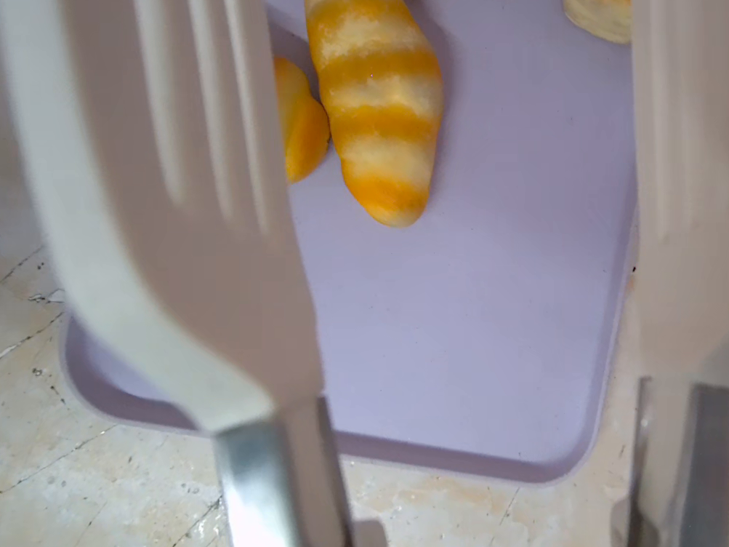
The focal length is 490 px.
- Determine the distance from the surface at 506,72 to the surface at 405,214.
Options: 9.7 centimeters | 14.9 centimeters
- 9.7 centimeters
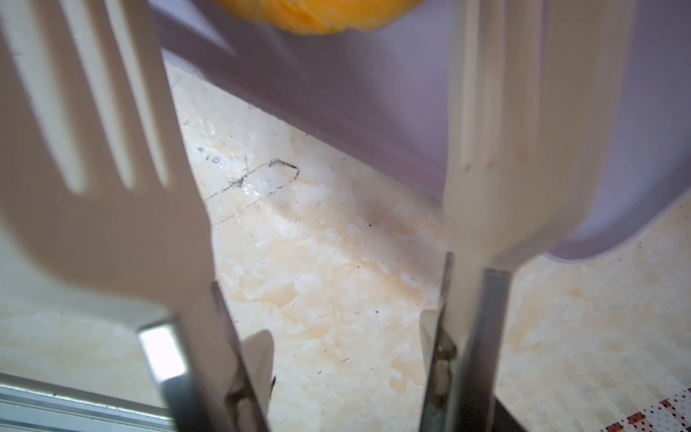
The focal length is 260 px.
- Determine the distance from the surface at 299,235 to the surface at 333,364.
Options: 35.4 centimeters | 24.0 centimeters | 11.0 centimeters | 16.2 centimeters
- 11.0 centimeters
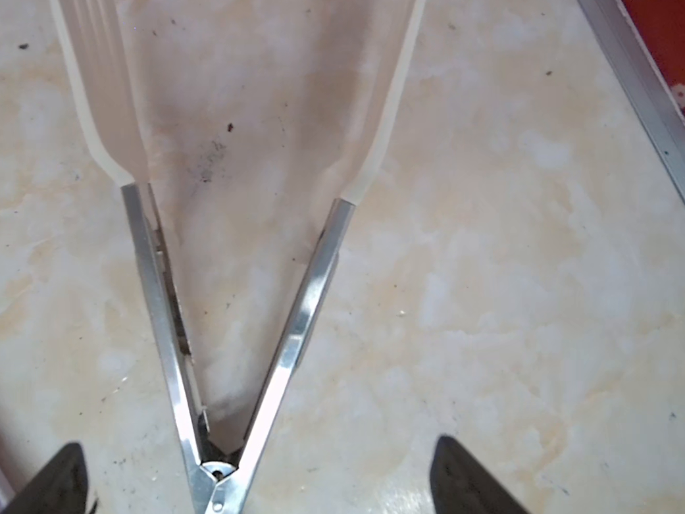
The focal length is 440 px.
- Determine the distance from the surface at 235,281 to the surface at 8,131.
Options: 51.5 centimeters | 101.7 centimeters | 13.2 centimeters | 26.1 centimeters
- 13.2 centimeters
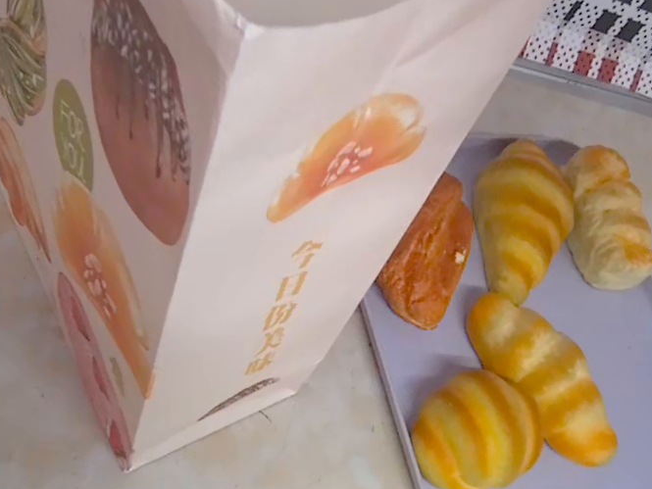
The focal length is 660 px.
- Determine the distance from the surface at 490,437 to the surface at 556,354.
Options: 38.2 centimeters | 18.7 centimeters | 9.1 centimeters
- 9.1 centimeters
